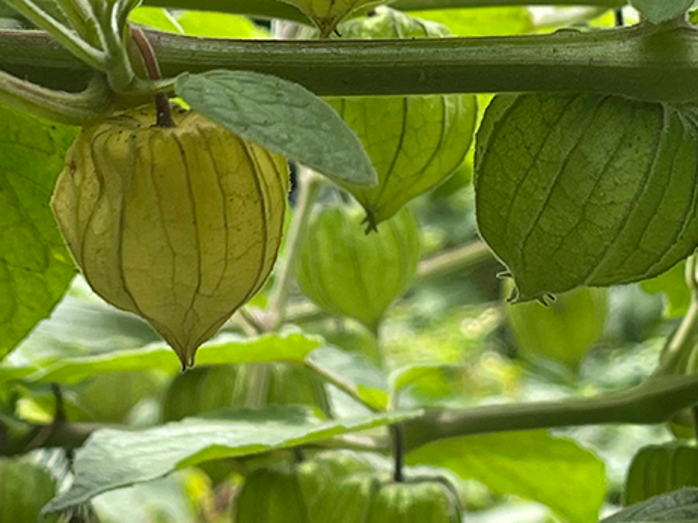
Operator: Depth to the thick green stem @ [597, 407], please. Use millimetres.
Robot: 372 mm
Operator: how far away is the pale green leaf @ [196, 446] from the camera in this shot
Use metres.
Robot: 0.333 m
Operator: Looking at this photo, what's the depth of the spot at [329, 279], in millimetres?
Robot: 440 mm
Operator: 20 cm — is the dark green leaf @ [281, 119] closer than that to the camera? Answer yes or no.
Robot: no
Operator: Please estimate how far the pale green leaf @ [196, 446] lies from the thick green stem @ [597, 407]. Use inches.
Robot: 3.0 in
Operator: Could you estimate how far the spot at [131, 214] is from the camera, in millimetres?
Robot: 273 mm
